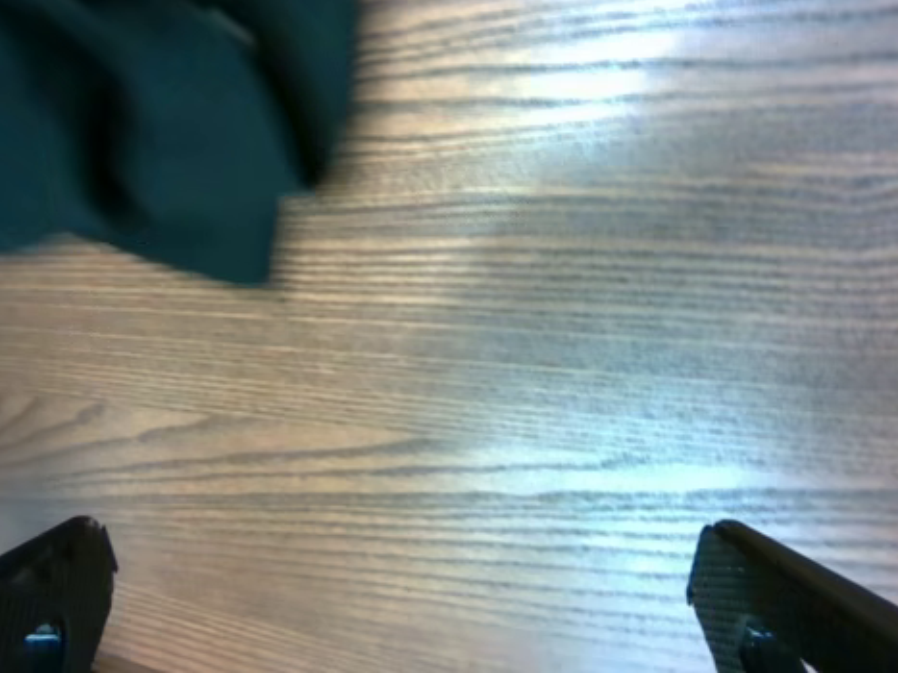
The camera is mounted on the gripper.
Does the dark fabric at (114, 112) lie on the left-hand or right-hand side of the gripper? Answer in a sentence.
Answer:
The dark fabric at (114, 112) lies to the gripper's left.
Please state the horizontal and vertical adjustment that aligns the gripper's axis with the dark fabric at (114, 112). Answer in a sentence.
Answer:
In the end effector's frame, pointing the fingers straight at the dark fabric at (114, 112) calls for a shift of 10.8 cm left and 4.7 cm up.
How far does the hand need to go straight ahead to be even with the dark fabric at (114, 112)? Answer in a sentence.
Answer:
To be level with the dark fabric at (114, 112), the gripper must still advance 17.1 cm.
